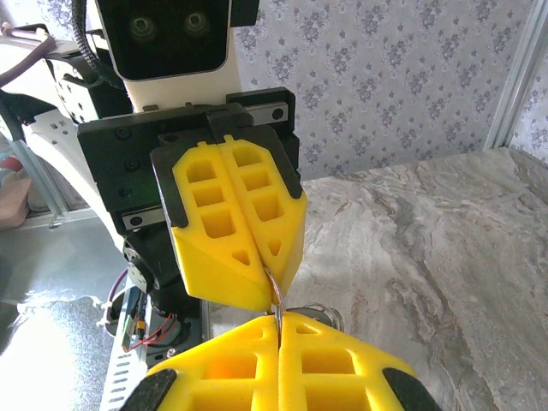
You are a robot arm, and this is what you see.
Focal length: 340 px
(1) distance camera the surface at x=152, y=222
Reply in plain English.
Solution: Maybe 177 mm.
(2) Estimate, in the real 3D scene, the distance from the surface at x=419, y=251 to the surface at x=152, y=222. Reply in plain English.
Solution: The distance is about 472 mm.
(3) Estimate the camera's range to the surface at x=363, y=172. Reply in plain English.
Solution: Depth: 734 mm.
(4) distance from camera to the surface at x=103, y=127? Reply in plain English.
Solution: Its depth is about 134 mm.
(5) From the camera's point of view, is the surface at x=419, y=251 or the surface at x=83, y=101 farther away? Reply in plain English.
Solution: Looks like the surface at x=419, y=251.
(6) The surface at x=105, y=170 or the surface at x=443, y=334, which one's closer? Reply in plain English.
Solution: The surface at x=105, y=170 is closer to the camera.
(7) For the log: distance between the surface at x=363, y=172 and the surface at x=83, y=101? Reply in plain English.
Solution: I get 593 mm.
